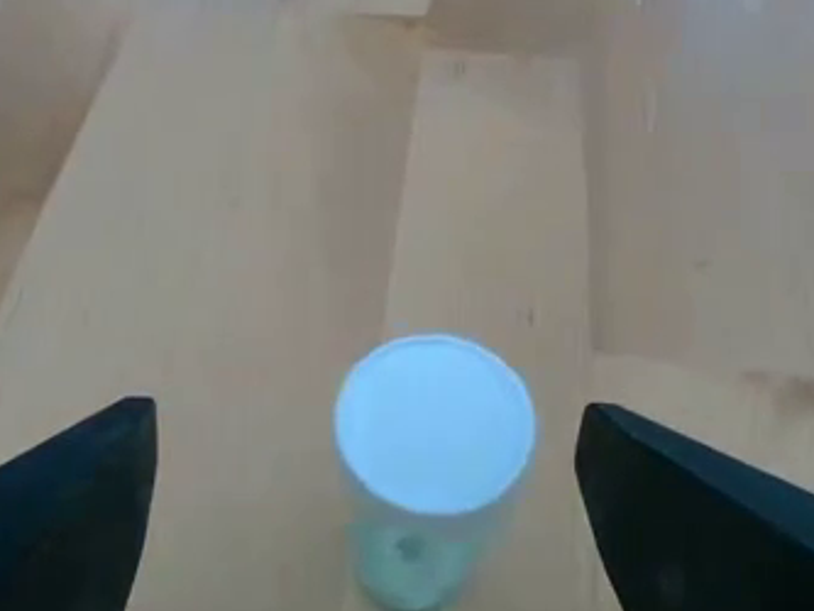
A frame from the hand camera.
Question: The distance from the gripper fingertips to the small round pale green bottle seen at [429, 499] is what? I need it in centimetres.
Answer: Distance is 1.4 centimetres.

